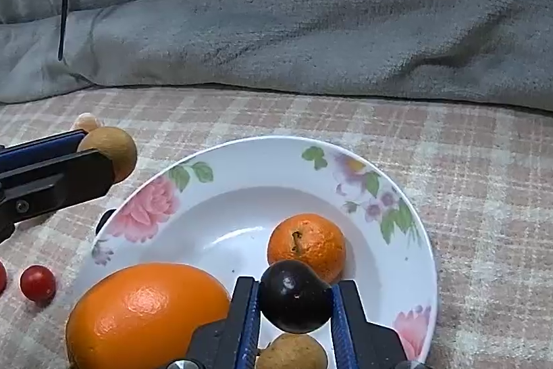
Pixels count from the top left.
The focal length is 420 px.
Prompt: Where the dark plum is the reference, is the big orange at <147, 324> right or left of it in the photo?
Response: Left

Prompt: The small orange at <308, 248> doesn't move. Which way, right or left, does the big orange at <147, 324> need to travel in the image to reach it?
Response: Right

Prompt: In the robot's view, is the dark plum wider than 1 cm? Return a boolean.
Response: True

Prompt: What depth direction, closer to the camera or farther from it, takes the small orange at <308, 248> to the dark plum?
Response: Closer

Prompt: For the big orange at <147, 324> to reach the small orange at <308, 248>, which vertical direction in the image does it need to move?
Response: Up

